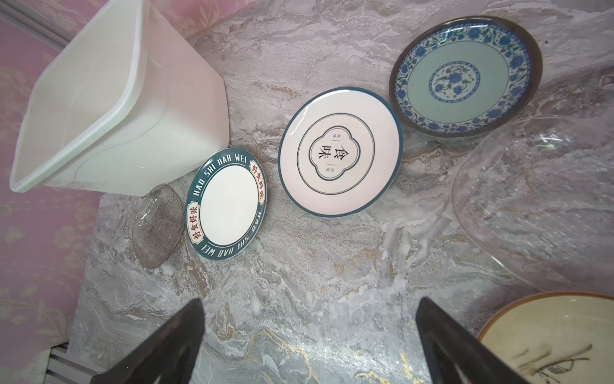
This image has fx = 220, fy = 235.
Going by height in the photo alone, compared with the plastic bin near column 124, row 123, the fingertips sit lower.
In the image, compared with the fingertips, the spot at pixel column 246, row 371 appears lower.
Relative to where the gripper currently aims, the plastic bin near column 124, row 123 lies 229 mm to the left and 33 mm up.
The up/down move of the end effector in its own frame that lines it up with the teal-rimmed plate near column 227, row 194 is 97 mm down.
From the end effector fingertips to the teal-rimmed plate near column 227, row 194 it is 329 mm.
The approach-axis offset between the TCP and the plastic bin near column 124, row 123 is 218 mm.
